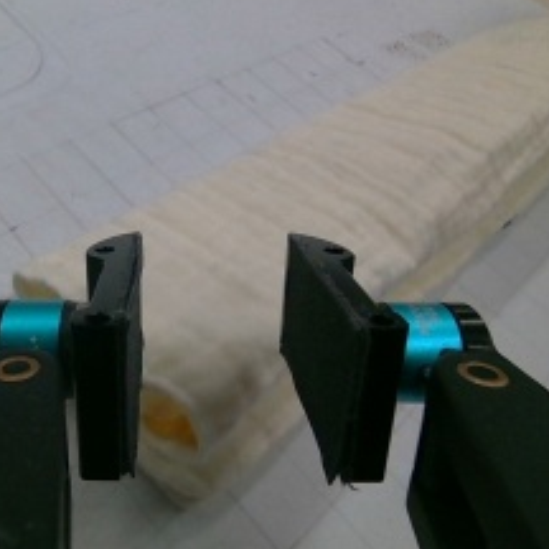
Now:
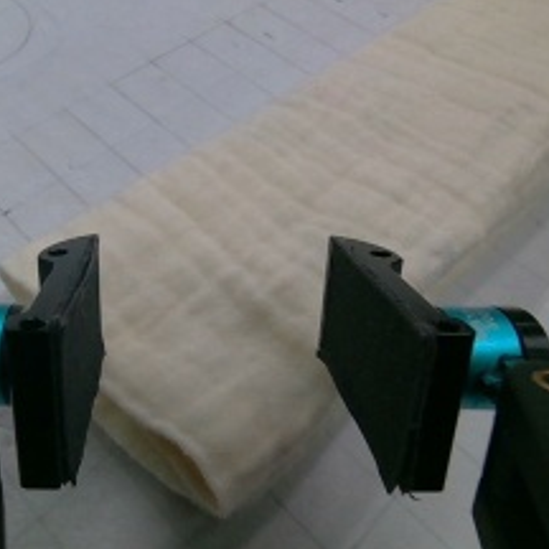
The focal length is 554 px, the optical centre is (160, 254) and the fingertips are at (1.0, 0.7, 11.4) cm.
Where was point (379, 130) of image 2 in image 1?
[333, 171]
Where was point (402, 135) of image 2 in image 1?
[351, 175]
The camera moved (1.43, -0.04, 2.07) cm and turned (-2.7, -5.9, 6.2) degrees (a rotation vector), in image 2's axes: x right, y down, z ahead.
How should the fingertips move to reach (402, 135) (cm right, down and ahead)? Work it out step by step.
In image 1: (351, 175)
Lens distortion: too large to triangulate
Depth ≈ 16.7 cm
Right of the camera = (x - centre x) · depth / focal length = (402 - 160) · 16.7 / 554 = 7.3 cm
Down from the camera = (y - centre y) · depth / focal length = (135 - 254) · 16.7 / 554 = -3.6 cm
From the fingertips = (right, down, depth) - fingertips = (7.3, -3.6, 16.7) - (1.0, 0.7, 11.4) = (6.3, -4.3, 5.3) cm
Is that point where the fingertips would close? no
